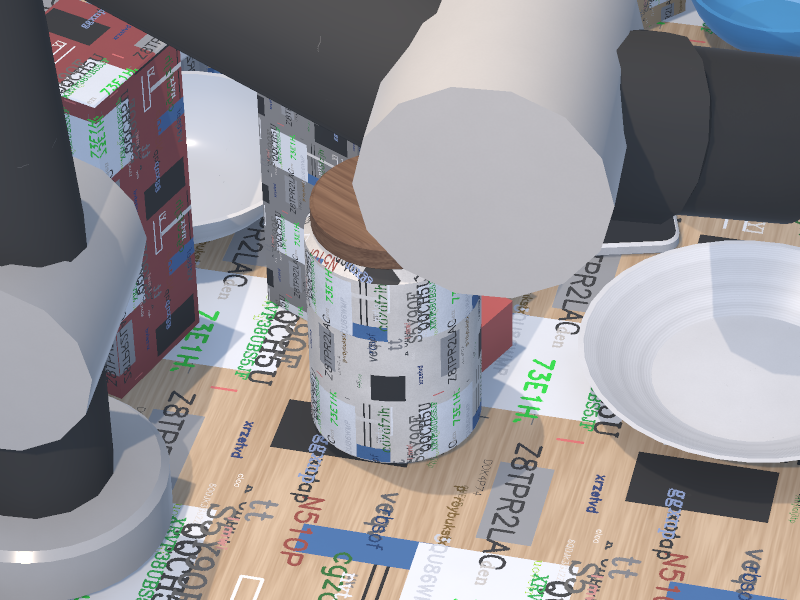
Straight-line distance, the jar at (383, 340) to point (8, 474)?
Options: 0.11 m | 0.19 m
0.19 m

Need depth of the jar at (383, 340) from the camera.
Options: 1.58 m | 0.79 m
1.58 m

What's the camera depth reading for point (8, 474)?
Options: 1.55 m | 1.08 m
1.55 m

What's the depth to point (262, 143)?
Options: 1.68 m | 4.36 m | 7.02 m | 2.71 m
1.68 m

